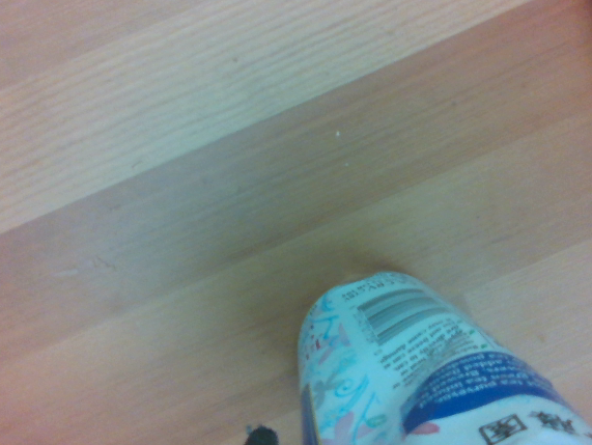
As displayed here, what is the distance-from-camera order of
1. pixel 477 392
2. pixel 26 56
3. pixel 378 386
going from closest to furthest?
1. pixel 477 392
2. pixel 378 386
3. pixel 26 56

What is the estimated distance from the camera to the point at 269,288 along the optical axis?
226 mm

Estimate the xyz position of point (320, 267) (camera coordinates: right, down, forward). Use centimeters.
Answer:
(0.9, 1.6, 22.6)

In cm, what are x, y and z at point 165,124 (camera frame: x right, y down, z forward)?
(-4.5, -3.4, 21.8)

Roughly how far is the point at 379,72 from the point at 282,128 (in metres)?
0.04

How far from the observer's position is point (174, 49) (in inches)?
8.51

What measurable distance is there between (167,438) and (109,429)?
21mm

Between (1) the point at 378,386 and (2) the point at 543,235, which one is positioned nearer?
(1) the point at 378,386

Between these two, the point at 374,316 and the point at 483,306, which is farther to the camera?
the point at 483,306

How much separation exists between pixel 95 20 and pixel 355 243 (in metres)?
0.12

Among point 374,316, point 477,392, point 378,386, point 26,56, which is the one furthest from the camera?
point 26,56

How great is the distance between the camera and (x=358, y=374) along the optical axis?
0.15 m

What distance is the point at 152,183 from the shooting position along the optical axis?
0.722 ft

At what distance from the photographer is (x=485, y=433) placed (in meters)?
0.10

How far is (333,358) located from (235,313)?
67 millimetres

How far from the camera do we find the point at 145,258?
222 mm

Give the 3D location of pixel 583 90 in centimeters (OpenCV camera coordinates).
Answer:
(10.3, -4.7, 22.5)

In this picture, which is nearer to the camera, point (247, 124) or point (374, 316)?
point (374, 316)

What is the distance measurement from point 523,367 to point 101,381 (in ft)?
0.50

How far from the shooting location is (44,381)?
0.736 ft

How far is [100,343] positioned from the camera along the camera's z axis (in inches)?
8.83

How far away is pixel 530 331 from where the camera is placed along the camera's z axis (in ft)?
0.76

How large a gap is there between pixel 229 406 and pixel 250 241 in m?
0.06
